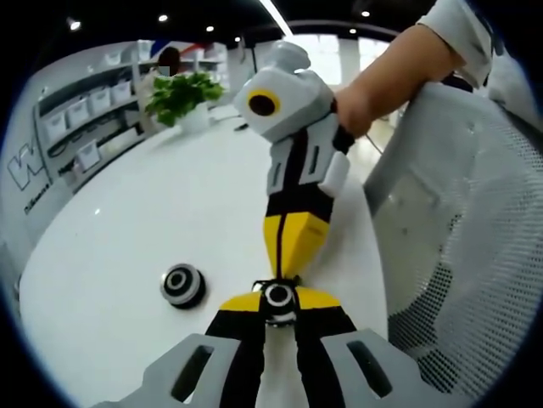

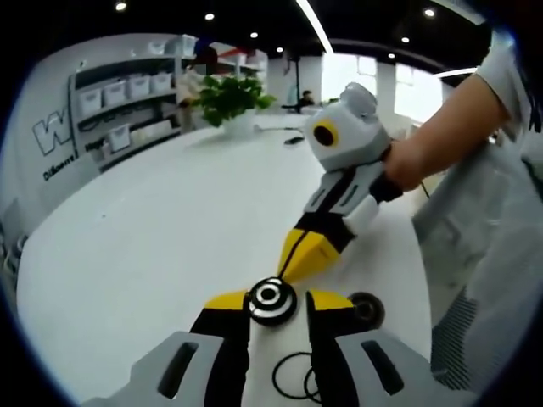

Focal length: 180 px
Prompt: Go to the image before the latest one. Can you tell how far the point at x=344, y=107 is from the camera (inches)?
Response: 6.3 inches.

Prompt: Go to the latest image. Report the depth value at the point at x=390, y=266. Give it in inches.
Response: 6.9 inches.

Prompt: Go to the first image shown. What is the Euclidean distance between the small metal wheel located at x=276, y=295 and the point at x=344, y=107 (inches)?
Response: 7.5 inches.

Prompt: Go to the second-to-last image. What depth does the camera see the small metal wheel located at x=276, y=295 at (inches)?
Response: 4.9 inches.

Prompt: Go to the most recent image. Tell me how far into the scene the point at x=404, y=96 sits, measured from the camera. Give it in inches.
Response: 116.3 inches.

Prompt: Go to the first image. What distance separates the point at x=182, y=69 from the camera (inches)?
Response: 88.7 inches.

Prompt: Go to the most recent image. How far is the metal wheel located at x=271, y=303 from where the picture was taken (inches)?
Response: 5.3 inches.

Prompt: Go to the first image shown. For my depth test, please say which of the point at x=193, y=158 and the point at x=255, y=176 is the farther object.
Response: The point at x=193, y=158.

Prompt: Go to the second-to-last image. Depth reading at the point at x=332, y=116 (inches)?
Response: 5.0 inches.

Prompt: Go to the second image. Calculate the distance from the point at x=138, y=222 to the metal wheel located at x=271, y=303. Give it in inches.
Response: 11.2 inches.

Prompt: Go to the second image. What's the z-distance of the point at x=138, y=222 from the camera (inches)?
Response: 10.2 inches.

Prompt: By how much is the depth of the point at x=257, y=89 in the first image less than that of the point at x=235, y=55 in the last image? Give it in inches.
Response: 94.3 inches.

